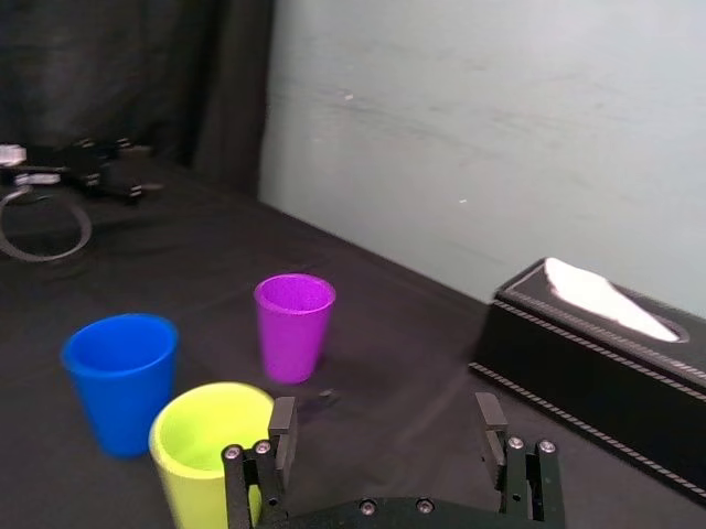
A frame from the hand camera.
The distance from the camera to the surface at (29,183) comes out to 43.8 cm.
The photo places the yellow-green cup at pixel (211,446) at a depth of 25.9 cm.
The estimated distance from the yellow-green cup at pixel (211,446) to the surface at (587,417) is 30.1 cm.
